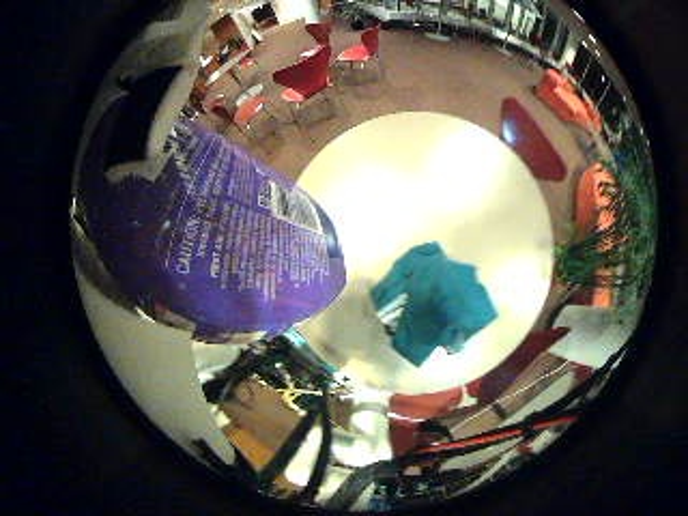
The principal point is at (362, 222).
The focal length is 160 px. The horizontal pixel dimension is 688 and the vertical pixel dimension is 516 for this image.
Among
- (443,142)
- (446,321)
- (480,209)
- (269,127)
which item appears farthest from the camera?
(269,127)

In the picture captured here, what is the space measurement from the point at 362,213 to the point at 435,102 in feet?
6.106

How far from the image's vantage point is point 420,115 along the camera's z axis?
0.528 m

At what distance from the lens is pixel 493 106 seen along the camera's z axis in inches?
56.00

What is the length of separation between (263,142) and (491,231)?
7.199ft

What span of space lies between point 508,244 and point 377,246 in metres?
0.398

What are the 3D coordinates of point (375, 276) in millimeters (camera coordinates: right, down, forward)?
(31, 158, 403)

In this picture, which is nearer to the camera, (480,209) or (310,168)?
(480,209)

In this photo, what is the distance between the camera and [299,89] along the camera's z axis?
3.286 ft

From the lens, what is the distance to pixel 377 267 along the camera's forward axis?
16.06 inches

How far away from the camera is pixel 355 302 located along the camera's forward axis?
391 mm

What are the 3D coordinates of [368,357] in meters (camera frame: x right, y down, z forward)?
(0.014, 0.383, 0.343)

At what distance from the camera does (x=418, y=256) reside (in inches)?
14.72

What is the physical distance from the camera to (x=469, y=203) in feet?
1.380

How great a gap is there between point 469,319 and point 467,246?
0.806ft

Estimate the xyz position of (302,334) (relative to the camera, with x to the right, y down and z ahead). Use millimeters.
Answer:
(-176, 341, 378)

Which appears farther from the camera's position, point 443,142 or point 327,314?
point 443,142

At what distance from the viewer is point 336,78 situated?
1.763 meters

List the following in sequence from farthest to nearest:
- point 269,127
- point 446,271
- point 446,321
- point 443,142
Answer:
point 269,127 → point 443,142 → point 446,271 → point 446,321

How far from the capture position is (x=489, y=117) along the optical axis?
1.375m

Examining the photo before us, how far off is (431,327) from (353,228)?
301 millimetres

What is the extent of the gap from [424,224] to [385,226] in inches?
4.18

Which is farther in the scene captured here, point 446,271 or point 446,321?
point 446,271
